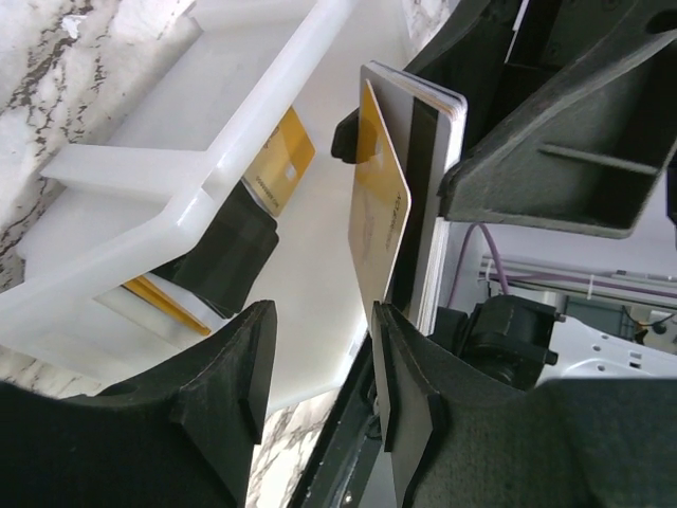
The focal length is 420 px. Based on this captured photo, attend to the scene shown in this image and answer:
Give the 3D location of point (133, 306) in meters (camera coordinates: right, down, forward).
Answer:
(-0.088, 0.020, 0.175)

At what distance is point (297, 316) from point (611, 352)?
30.4cm

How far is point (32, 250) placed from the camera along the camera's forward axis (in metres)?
0.129

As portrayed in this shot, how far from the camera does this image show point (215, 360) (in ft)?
0.294

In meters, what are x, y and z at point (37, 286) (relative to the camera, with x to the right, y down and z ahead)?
(-0.077, 0.007, 0.104)

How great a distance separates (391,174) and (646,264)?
697 millimetres

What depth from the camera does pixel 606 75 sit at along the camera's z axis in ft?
0.375

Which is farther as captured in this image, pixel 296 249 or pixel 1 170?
pixel 296 249

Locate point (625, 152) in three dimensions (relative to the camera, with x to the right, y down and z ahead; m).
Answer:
(0.097, -0.036, 0.140)

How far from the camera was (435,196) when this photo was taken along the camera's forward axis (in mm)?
117

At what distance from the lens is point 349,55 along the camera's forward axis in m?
0.196

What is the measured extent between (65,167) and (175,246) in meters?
0.063

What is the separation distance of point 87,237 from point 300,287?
10.9 cm

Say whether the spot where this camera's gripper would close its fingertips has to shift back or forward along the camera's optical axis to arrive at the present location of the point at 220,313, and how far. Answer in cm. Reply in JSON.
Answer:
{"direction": "forward", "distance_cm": 5.3}

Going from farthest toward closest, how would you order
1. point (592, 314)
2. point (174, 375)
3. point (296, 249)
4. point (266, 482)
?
point (592, 314), point (266, 482), point (296, 249), point (174, 375)

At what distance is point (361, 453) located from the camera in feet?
1.385

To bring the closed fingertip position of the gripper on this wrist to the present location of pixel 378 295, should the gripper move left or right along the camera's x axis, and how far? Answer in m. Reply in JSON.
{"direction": "right", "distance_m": 0.019}

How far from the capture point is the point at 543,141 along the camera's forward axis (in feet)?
0.397

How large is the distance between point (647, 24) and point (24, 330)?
0.193 metres

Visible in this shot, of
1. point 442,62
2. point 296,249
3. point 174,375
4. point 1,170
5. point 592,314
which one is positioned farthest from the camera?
point 592,314

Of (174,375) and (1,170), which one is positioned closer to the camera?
(174,375)

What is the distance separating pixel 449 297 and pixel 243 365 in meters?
0.533

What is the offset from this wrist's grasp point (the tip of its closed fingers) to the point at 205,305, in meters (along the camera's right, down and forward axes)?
(-0.063, 0.005, 0.063)

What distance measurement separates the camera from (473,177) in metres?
0.112

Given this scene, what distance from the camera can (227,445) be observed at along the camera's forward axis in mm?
92

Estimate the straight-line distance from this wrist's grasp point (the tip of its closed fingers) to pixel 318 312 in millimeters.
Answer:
51

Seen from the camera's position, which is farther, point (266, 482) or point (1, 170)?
point (266, 482)
